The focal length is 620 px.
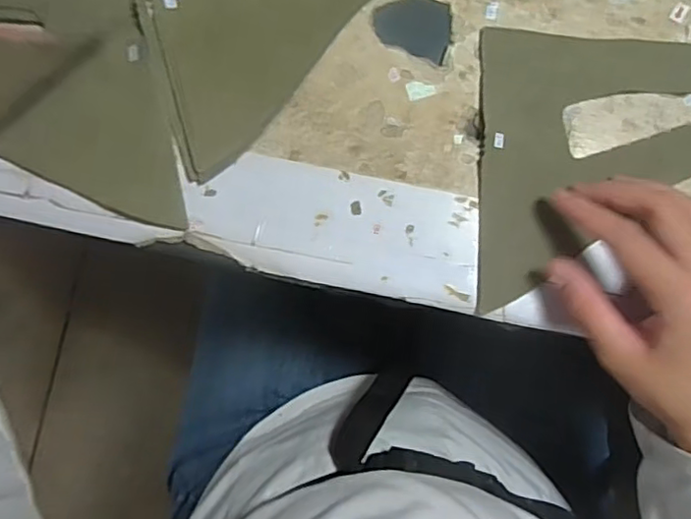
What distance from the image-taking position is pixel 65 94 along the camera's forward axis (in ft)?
1.10

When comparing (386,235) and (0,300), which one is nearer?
(386,235)

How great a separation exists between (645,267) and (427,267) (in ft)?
0.36

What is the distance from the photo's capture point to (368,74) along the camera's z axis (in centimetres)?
33.0

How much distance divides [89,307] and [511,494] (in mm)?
1032

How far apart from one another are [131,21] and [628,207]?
0.26 meters

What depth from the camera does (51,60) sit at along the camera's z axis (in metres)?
0.30

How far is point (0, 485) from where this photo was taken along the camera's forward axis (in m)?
0.33

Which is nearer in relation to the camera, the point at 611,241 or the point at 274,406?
the point at 611,241

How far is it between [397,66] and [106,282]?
1.03 meters

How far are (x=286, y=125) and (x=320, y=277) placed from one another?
81mm

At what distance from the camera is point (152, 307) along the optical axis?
1265mm

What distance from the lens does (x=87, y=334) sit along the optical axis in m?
1.25

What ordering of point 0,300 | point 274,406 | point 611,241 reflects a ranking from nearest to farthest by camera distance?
point 611,241 → point 274,406 → point 0,300

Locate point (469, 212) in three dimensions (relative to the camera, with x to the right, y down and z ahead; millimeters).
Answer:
(66, -25, 322)

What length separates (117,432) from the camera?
125.4 centimetres

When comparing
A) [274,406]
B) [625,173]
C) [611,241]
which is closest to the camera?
[611,241]

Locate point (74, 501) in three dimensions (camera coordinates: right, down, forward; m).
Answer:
(-0.477, 0.438, 1.229)

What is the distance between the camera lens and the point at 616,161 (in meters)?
0.32

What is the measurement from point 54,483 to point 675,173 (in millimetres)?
1230

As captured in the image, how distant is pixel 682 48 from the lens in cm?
31.7

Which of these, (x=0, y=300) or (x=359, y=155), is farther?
(x=0, y=300)

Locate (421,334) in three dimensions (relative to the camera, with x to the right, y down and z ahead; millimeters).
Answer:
(69, 66, 543)
